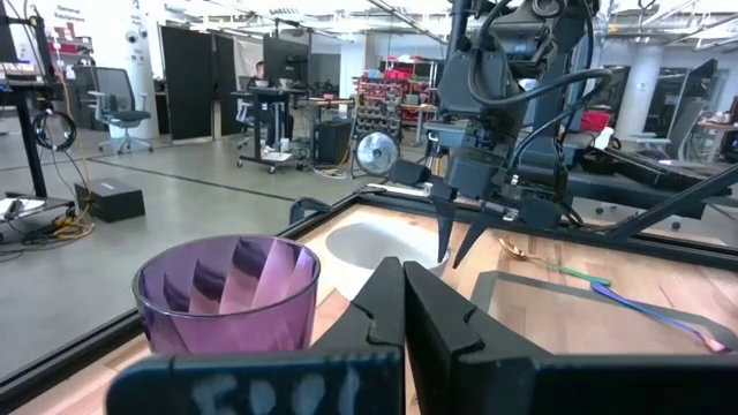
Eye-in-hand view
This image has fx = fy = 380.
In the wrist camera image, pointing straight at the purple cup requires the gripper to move down.
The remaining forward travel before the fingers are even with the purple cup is 12.5cm.
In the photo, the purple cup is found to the left of the gripper.
